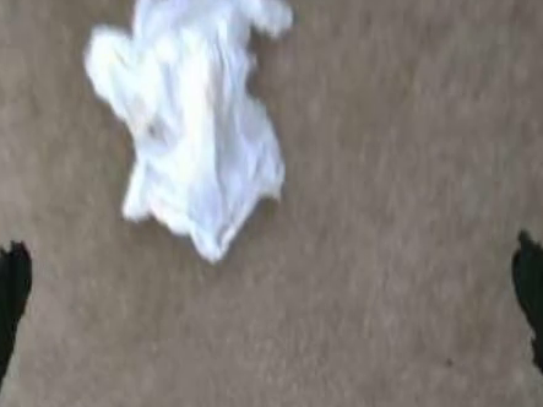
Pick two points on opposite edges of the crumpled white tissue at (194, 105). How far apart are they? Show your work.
True size ≈ 7.8 cm
Edge pixels: (102, 100), (267, 110)
Size in pixels = √((267 - 102)² + (110 - 100)²) = 165 px
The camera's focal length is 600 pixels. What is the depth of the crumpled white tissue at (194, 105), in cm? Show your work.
Depth = focal length · true size / size in pixels = 600 · 7.8 / 165 = 28.4 cm
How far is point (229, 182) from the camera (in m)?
0.280
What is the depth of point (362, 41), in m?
0.309
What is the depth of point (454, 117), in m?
0.308
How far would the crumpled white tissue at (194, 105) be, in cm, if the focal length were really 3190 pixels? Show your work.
Depth = focal length · true size / size in pixels = 3190 · 7.8 / 165 = 150.8 cm
